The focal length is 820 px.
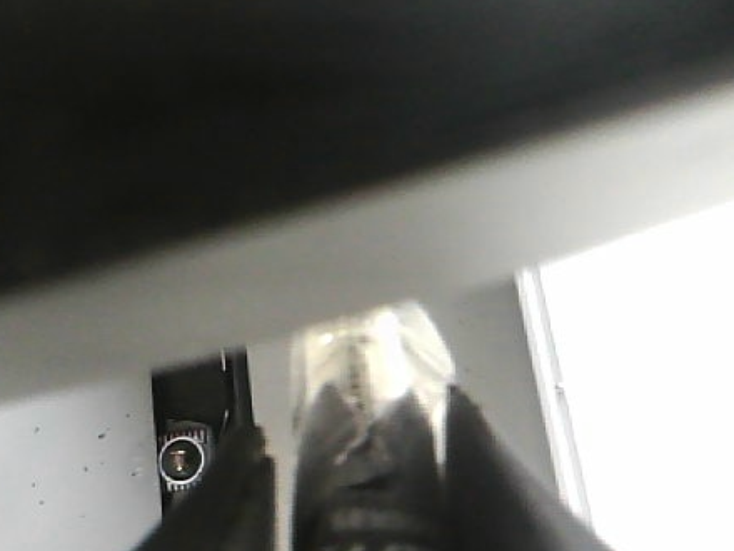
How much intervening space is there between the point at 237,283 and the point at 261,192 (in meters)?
0.015

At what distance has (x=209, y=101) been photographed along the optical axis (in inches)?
3.25

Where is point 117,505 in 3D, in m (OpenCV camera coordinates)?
(-0.240, 0.221, 0.795)

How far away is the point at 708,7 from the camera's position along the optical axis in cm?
7.2

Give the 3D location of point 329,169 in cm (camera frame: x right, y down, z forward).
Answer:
(-0.4, -1.1, 8.3)

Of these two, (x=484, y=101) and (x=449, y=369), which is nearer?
(x=484, y=101)

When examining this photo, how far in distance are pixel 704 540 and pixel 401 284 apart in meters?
0.317

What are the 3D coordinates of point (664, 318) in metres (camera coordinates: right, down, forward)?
(0.136, 0.019, 0.381)

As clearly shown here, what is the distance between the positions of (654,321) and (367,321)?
29.0 cm

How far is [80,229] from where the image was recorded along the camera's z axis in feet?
0.291

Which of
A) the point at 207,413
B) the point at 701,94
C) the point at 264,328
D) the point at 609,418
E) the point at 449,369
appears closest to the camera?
the point at 701,94

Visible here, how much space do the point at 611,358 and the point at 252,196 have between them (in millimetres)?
348

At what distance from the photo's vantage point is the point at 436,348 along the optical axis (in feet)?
0.451

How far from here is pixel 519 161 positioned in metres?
0.082

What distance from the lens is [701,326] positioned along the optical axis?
1.199 ft

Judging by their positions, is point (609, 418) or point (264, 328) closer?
point (264, 328)

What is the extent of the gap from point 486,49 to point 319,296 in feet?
0.130

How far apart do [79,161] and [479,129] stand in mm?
42

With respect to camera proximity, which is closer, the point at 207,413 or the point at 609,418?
the point at 609,418

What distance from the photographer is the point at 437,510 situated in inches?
4.00

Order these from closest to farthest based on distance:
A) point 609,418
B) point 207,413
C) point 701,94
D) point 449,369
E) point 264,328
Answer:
point 701,94
point 264,328
point 449,369
point 609,418
point 207,413

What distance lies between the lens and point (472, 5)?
0.075 meters

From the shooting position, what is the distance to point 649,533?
15.26 inches
